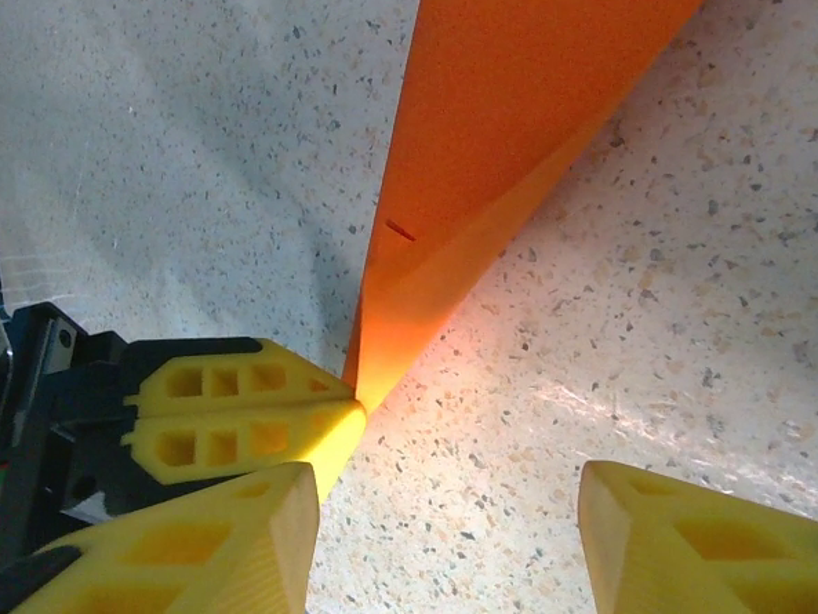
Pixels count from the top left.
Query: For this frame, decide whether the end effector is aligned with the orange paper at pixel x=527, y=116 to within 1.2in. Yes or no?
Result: No.
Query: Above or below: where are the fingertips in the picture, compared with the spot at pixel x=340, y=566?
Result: Above.
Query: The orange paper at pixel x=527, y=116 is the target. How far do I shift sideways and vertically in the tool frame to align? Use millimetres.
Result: Right: 19mm / up: 52mm.
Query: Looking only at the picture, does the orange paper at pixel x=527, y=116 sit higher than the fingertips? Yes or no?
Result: Yes.
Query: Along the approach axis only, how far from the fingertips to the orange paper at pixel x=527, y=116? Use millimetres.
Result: Around 63mm.
